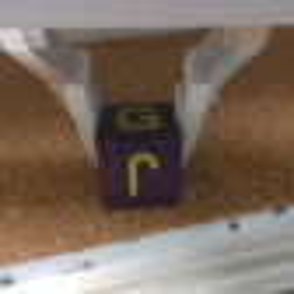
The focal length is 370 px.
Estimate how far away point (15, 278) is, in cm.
14.6
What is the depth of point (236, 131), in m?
0.217
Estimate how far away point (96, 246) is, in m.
0.149
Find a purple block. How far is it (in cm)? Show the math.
Location: (138, 145)
Edges: (99, 154), (180, 154)
Size in pixels = 180 - 99 = 81 px
Physical size: about 3.5 cm
Distance from the camera = focal length * physical size / size in pixels = 370 * 3.5 / 81 = 16.0 cm
